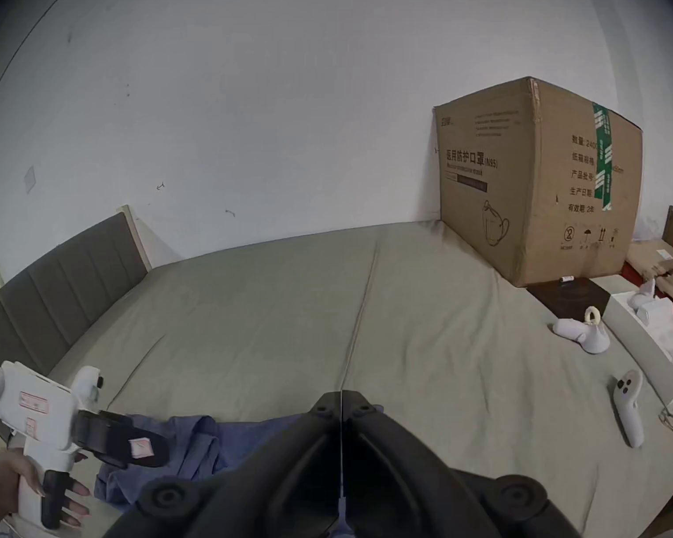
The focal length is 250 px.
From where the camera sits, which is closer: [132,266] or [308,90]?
[308,90]

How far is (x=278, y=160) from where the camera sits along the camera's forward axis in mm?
962

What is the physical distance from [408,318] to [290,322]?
0.249m

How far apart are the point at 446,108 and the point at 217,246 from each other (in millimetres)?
1153

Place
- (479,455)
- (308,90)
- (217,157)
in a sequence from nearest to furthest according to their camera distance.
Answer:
1. (479,455)
2. (308,90)
3. (217,157)

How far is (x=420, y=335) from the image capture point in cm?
42.9

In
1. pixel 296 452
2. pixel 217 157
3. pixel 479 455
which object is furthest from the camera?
pixel 217 157

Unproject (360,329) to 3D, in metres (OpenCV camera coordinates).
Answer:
(0.046, 0.117, 0.470)

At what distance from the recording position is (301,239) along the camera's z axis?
1.029 meters

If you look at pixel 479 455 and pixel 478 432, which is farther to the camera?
pixel 478 432

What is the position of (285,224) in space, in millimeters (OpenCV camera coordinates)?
(-225, -199, 1081)

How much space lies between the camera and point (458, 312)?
1.536 feet

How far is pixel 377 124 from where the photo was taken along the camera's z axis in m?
0.897

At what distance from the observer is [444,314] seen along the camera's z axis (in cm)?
47.0

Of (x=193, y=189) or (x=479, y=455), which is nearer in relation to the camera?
(x=479, y=455)

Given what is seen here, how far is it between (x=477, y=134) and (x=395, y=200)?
474 millimetres

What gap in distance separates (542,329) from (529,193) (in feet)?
0.967

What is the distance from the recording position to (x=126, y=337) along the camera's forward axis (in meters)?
0.559

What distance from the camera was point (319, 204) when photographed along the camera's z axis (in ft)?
3.430

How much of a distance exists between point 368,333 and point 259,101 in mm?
970

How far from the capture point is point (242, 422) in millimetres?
305

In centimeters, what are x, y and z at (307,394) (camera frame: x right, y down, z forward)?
(-4.5, 19.1, 34.9)

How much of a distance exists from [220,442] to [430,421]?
11.72 inches
